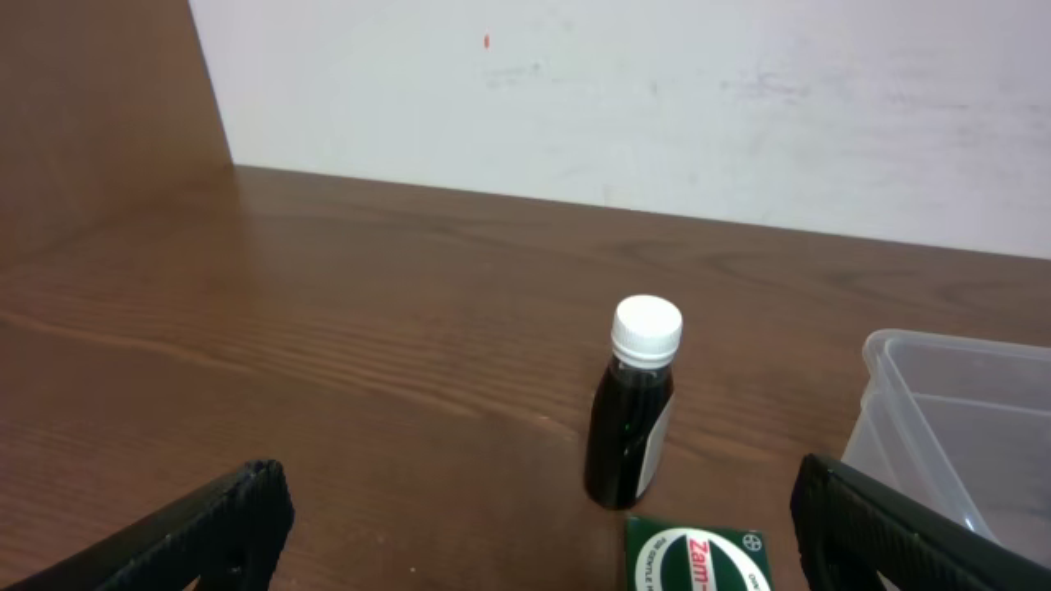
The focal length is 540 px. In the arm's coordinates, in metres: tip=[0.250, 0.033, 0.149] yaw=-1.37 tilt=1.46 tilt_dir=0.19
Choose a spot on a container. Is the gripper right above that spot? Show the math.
Container: pixel (991, 483)
Spot straight below the gripper: below the image
Gap right in the image ≈ 0.251 m
Gap up in the image ≈ 0.120 m
Image right, in the arm's axes = (cos(yaw), sin(yaw)) = (cos(-1.37), sin(-1.37)) = (0.199, -0.980)
Image up, in the arm's axes = (-sin(yaw), cos(yaw)) = (0.980, 0.199)
Move = gap right · image right + gap up · image up = 0.251 · (0.199, -0.980) + 0.120 · (0.980, 0.199) = (0.168, -0.222) m
Target = tip + move = (0.250, 0.033) + (0.168, -0.222) = (0.418, -0.189) m
Length of the move = √(0.168² + (-0.222)²) = 0.278 m
Lined up (within 0.02 m)? 0.278 ≥ 0.02, so no
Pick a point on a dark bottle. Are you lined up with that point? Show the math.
Dark bottle: pixel (636, 386)
Spot straight below the gripper: below the image
Gap right in the image ≈ 0.052 m
Gap up in the image ≈ 0.117 m
Image right, in the arm's axes = (cos(yaw), sin(yaw)) = (cos(-1.37), sin(-1.37)) = (0.199, -0.980)
Image up, in the arm's axes = (-sin(yaw), cos(yaw)) = (0.980, 0.199)
Move = gap right · image right + gap up · image up = 0.052 · (0.199, -0.980) + 0.117 · (0.980, 0.199) = (0.125, -0.028) m
Target = tip + move = (0.250, 0.033) + (0.125, -0.028) = (0.375, 0.005) m
Length of the move = √(0.125² + (-0.028)²) = 0.128 m
Lined up (within 0.02 m)? 0.128 ≥ 0.02, so no
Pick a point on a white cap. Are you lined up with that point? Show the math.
White cap: pixel (647, 319)
Spot straight below the gripper: below the image
Gap right in the image ≈ 0.054 m
Gap up in the image ≈ 0.126 m
Image right, in the arm's axes = (cos(yaw), sin(yaw)) = (cos(-1.37), sin(-1.37)) = (0.199, -0.980)
Image up, in the arm's axes = (-sin(yaw), cos(yaw)) = (0.980, 0.199)
Move = gap right · image right + gap up · image up = 0.054 · (0.199, -0.980) + 0.126 · (0.980, 0.199) = (0.134, -0.028) m
Target = tip + move = (0.250, 0.033) + (0.134, -0.028) = (0.384, 0.005) m
Length of the move = √(0.134² + (-0.028)²) = 0.137 m
Lined up (within 0.02 m)? 0.137 ≥ 0.02, so no
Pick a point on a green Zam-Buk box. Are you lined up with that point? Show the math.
Green Zam-Buk box: pixel (683, 558)
Spot straight below the gripper: below the image
Gap right in the image ≈ 0.073 m
Gap up in the image ≈ 0.069 m
Image right, in the arm's axes = (cos(yaw), sin(yaw)) = (cos(-1.37), sin(-1.37)) = (0.199, -0.980)
Image up, in the arm's axes = (-sin(yaw), cos(yaw)) = (0.980, 0.199)
Move = gap right · image right + gap up · image up = 0.073 · (0.199, -0.980) + 0.069 · (0.980, 0.199) = (0.082, -0.058) m
Target = tip + move = (0.250, 0.033) + (0.082, -0.058) = (0.332, -0.025) m
Length of the move = √(0.082² + (-0.058)²) = 0.100 m
Lined up (within 0.02 m)? 0.100 ≥ 0.02, so no
